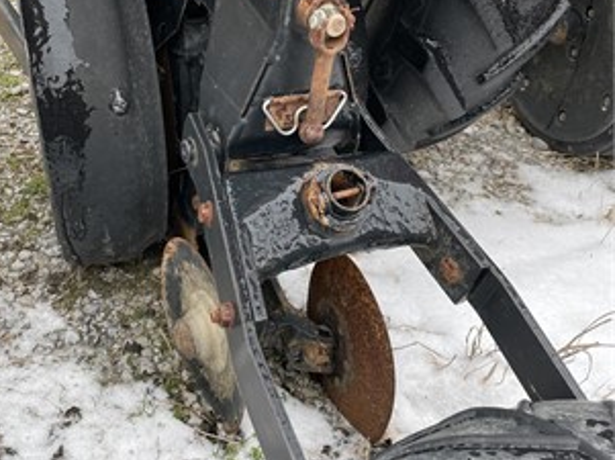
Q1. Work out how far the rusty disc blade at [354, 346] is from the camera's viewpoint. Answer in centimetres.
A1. 147.9 cm

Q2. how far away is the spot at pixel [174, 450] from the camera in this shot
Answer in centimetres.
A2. 147.5 cm

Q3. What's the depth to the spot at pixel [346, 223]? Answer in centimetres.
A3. 125.3 cm

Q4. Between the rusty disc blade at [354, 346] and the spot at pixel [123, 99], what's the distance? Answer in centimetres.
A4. 40.0 cm

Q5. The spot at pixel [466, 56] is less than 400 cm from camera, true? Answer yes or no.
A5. yes

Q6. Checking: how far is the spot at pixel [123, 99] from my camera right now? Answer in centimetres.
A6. 147.8 cm

